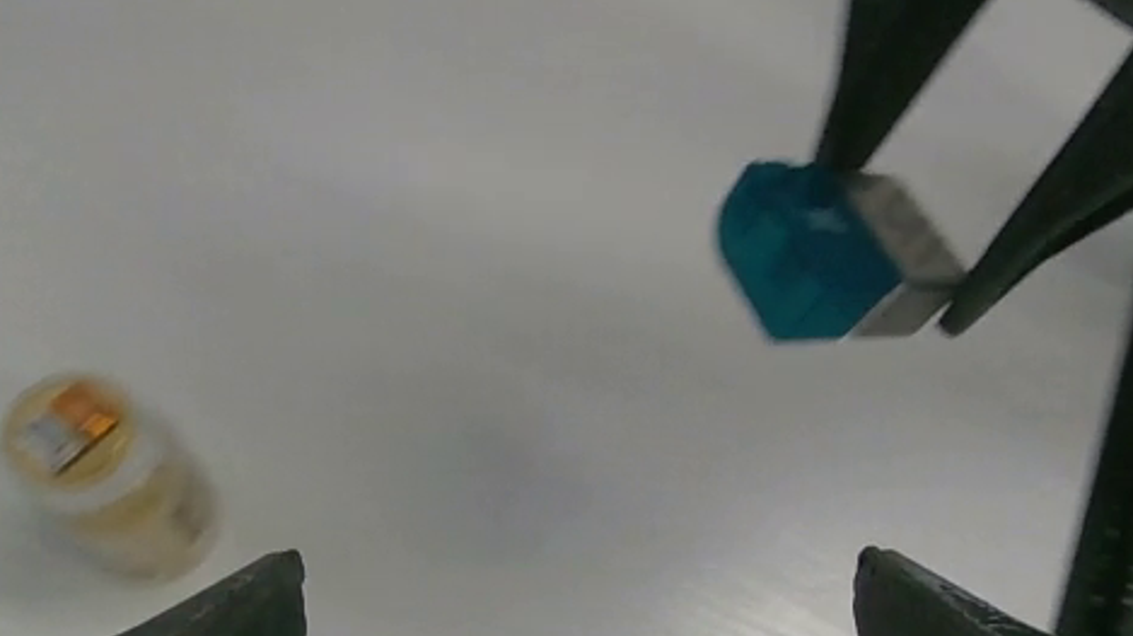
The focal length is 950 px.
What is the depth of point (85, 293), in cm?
39.2
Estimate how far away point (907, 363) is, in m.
0.440
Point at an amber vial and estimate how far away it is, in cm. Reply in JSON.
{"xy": [102, 465], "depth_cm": 27.6}
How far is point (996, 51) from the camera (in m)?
0.523
